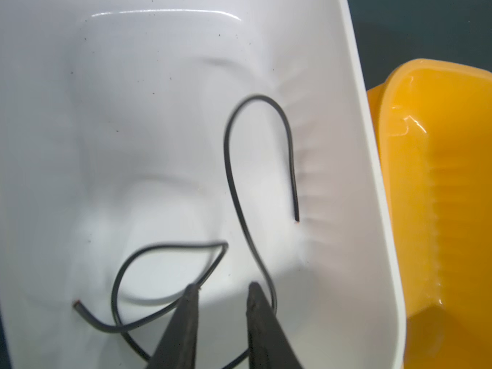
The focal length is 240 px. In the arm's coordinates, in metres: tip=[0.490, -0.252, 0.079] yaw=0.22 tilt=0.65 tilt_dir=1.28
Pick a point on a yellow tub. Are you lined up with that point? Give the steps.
Yellow tub: at (444, 114)
Going straight down, the gripper lands at: (184, 257)
Error right in the image ≈ 0.234 m
Error up in the image ≈ 0.100 m
Image right, in the arm's axes = (cos(yaw), sin(yaw)) = (cos(0.22), sin(0.22)) = (0.976, 0.218)
Image up, in the arm's axes = (-sin(yaw), cos(yaw)) = (-0.218, 0.976)
Move = error right × image right + error up × image up = 0.234 × (0.976, 0.218) + 0.100 × (-0.218, 0.976) = (0.207, 0.149) m
Target = tip + move = (0.490, -0.252) + (0.207, 0.149) = (0.697, -0.103) m
Length of the move = √(0.207² + 0.149²) = 0.255 m
Lined up (within 0.02 m)? 0.255 ≥ 0.02, so no
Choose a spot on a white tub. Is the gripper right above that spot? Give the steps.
White tub: at (111, 52)
Going straight down, the gripper lands at: (184, 257)
Error right in the image ≈ -0.045 m
Error up in the image ≈ 0.116 m
Image right, in the arm's axes = (cos(yaw), sin(yaw)) = (cos(0.22), sin(0.22)) = (0.976, 0.218)
Image up, in the arm's axes = (-sin(yaw), cos(yaw)) = (-0.218, 0.976)
Move = error right × image right + error up × image up = -0.045 × (0.976, 0.218) + 0.116 × (-0.218, 0.976) = (-0.069, 0.103) m
Target = tip + move = (0.490, -0.252) + (-0.069, 0.103) = (0.421, -0.149) m
Length of the move = √((-0.069)² + 0.103²) = 0.124 m
Lined up (within 0.02 m)? 0.124 ≥ 0.02, so no
